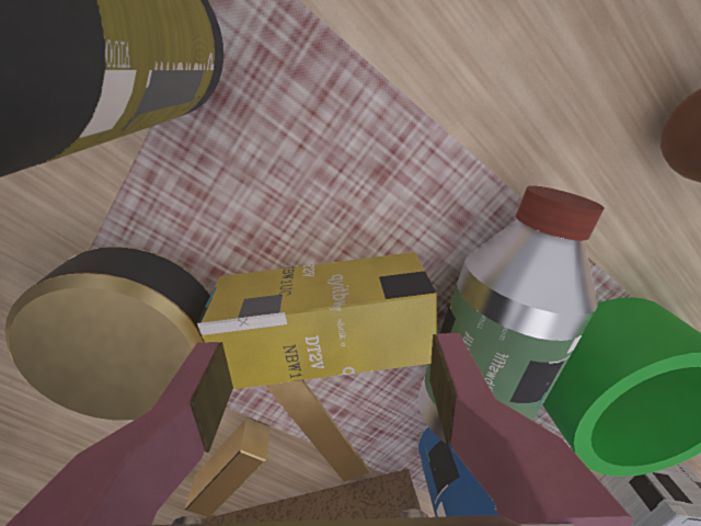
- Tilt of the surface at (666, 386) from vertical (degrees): 0
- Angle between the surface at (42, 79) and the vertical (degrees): 25
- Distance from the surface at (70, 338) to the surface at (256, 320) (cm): 8.2
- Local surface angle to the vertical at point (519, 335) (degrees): 64
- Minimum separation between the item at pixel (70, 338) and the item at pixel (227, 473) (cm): 5.2
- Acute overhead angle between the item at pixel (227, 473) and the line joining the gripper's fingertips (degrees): 49
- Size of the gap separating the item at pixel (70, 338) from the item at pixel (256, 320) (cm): 0.5
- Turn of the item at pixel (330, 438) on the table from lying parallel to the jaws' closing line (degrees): 67
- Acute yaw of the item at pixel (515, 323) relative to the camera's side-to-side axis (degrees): 80
